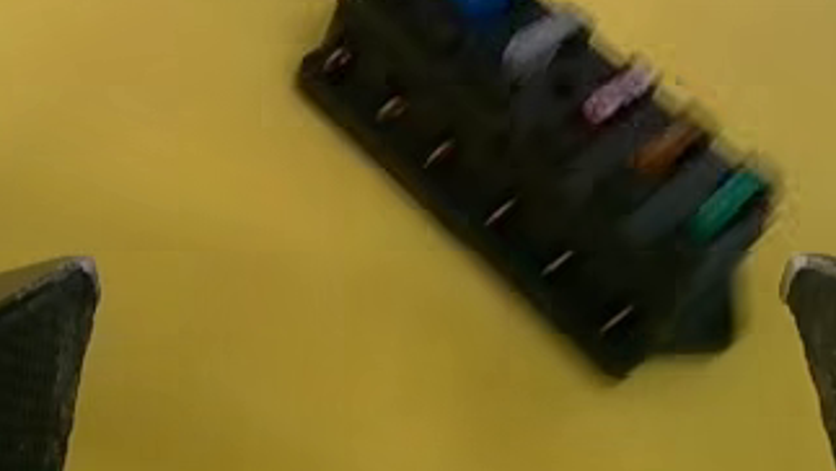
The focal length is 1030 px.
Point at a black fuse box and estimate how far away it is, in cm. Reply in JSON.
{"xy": [542, 143], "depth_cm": 20.1}
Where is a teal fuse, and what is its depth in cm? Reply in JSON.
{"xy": [744, 185], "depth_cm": 20.2}
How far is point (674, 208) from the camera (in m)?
0.198
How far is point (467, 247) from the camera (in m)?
0.216
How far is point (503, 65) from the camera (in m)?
0.208
